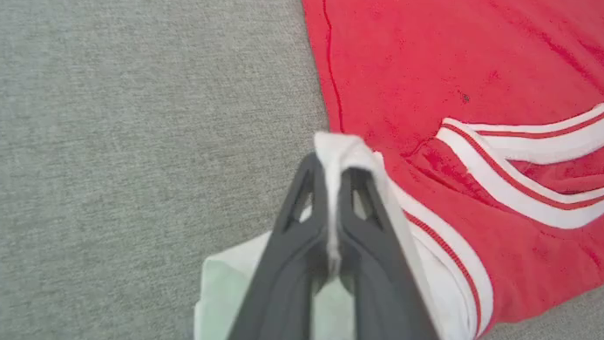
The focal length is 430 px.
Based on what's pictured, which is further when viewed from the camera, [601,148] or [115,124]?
[601,148]

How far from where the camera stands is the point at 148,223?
162 mm

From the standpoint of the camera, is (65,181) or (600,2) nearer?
(65,181)

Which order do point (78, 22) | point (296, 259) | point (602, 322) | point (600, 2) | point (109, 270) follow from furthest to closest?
point (600, 2)
point (602, 322)
point (78, 22)
point (109, 270)
point (296, 259)

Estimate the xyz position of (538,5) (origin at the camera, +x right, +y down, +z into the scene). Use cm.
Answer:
(18.4, -12.7, 30.4)

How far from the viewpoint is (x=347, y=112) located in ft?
0.651

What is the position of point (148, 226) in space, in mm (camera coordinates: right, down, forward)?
(-54, 19, 161)

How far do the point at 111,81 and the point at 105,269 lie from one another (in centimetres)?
7.2

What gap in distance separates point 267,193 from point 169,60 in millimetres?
72

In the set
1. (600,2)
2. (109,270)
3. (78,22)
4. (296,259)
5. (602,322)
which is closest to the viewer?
(296,259)

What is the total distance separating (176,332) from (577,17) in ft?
1.164

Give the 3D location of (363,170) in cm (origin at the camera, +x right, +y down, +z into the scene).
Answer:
(1.3, 0.0, 9.2)

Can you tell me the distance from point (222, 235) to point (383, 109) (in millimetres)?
96

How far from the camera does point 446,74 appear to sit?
0.775 ft

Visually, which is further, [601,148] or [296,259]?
[601,148]

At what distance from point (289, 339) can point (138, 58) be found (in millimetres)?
154

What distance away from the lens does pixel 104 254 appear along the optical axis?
15.5 cm

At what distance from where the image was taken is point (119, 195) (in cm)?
16.2

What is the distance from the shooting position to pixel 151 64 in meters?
0.184

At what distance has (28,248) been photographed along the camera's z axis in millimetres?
149

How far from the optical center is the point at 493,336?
198 mm

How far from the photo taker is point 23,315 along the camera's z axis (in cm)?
14.3
